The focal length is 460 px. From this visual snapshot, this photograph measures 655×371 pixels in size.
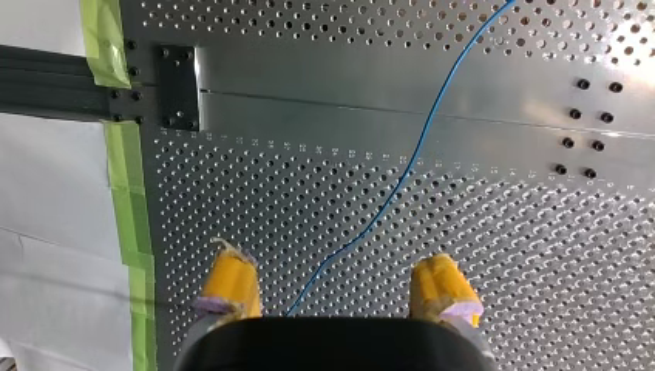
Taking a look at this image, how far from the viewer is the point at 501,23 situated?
461 millimetres

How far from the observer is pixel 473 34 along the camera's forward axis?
0.469 meters

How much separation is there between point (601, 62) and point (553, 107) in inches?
2.28

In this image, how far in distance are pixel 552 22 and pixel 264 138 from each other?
327mm

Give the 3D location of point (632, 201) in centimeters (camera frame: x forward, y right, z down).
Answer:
(49.9, 32.4, 0.4)

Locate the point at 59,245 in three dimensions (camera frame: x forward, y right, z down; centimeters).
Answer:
(69.9, -40.4, 7.0)

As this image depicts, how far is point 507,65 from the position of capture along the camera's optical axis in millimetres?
474

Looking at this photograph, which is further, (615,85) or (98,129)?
(98,129)

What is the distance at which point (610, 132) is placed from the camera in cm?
47.7

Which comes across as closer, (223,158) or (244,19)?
(244,19)

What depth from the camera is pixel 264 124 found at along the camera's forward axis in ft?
1.814

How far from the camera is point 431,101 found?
50.3 cm

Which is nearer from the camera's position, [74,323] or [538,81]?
[538,81]

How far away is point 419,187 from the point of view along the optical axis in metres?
0.543

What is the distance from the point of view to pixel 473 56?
1.566ft

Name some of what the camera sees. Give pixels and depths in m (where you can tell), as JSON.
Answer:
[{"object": "blue cable", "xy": [417, 152]}, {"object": "perforated table", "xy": [478, 255], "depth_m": 0.560}]

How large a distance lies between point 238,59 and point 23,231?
44.9 cm

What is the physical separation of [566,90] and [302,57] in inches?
10.88
